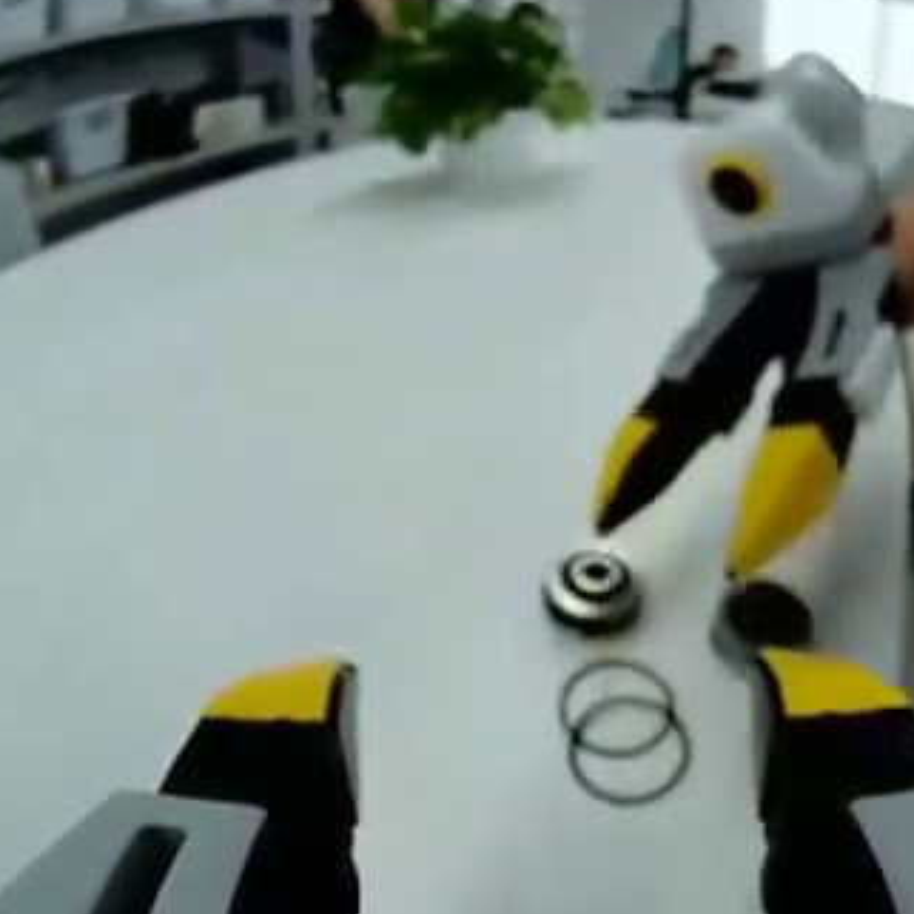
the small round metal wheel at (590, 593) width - 4.0 centimeters
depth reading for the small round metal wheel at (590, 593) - 23.6 centimeters
